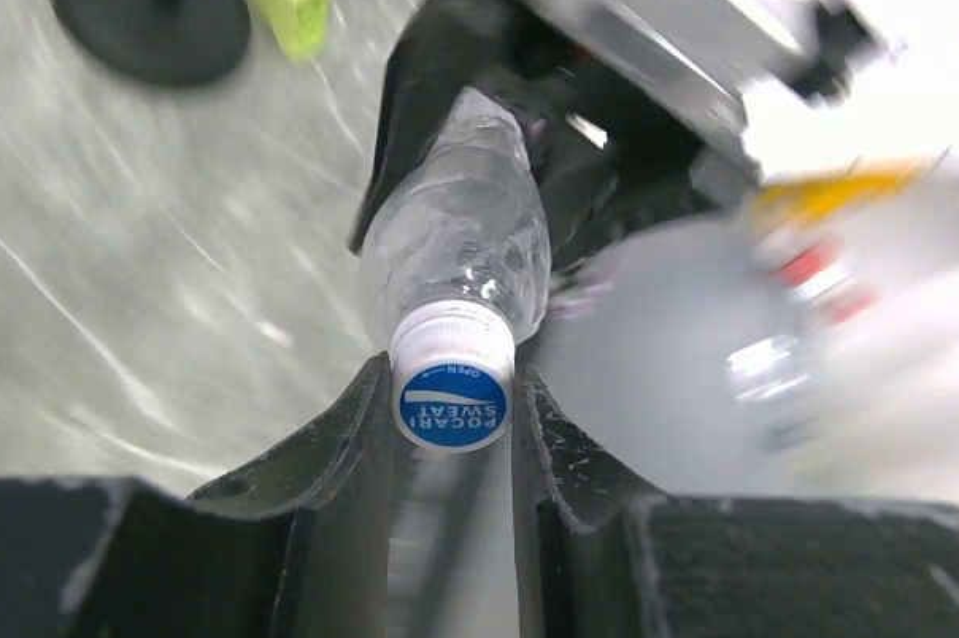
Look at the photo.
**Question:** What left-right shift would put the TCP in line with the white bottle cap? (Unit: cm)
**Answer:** Left 0.2 centimeters

